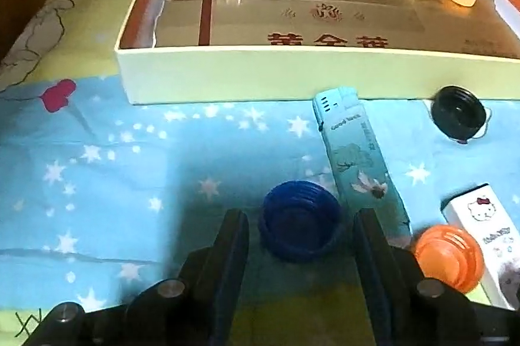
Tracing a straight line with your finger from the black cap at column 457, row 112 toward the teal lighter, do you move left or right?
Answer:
left
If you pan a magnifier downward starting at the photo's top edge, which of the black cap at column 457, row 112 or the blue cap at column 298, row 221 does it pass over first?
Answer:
the black cap
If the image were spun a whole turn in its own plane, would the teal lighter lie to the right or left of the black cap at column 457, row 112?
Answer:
left
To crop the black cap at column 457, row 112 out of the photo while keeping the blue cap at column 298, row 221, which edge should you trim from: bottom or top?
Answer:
top
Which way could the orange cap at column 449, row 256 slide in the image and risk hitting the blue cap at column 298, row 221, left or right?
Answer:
left
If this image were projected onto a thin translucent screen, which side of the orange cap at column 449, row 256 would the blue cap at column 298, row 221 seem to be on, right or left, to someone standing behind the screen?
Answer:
right
